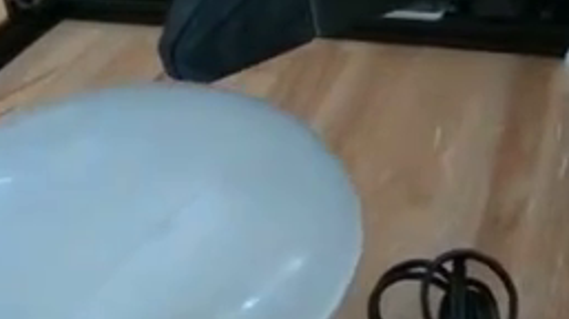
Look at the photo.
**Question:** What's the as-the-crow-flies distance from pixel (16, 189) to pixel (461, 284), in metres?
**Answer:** 0.212

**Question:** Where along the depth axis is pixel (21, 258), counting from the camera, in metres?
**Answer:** 0.143

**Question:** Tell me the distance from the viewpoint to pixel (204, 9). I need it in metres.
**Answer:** 0.160

